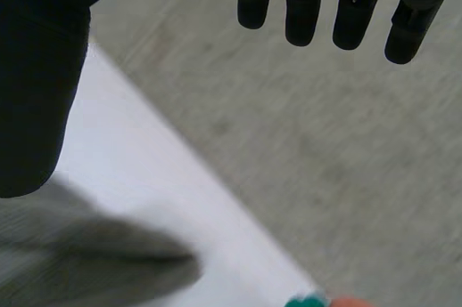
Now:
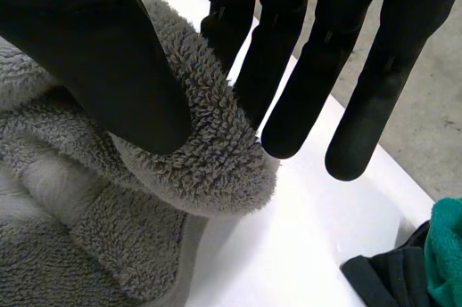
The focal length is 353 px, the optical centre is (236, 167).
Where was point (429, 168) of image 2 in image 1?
[302, 245]
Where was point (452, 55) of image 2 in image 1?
[316, 135]
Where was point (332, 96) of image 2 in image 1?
[206, 168]
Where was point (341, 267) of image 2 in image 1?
out of view
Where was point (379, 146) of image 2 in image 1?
[254, 222]
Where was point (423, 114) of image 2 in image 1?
[293, 190]
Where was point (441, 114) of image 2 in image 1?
[310, 191]
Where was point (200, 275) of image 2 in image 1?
out of view
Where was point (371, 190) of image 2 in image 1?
[229, 283]
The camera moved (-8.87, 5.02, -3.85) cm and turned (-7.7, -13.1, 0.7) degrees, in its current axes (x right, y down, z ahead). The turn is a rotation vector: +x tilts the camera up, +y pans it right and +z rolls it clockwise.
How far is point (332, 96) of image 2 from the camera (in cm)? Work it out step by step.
Match in image 1: (206, 168)
Lens distortion: small
With the camera's turn undone = (206, 168) rotated by (7.7, 13.1, -0.7) degrees = (287, 120)
Disparity in x = 287 - 332 = -45 px
Pixels from centre = 287 - 236 = 51 px
Depth = (focal length * move right - pixels from centre * move ahead) / disparity = (353 * (-8.87) - 51 * (-3.85)) / (-45) = (-3131.11 - (-196.35)) / (-45) = -2934.76 / (-45) = 65.2 cm
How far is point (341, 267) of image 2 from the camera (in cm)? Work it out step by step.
Match in image 1: out of view, so can't triangulate
Depth by eye ~ 31.3 cm
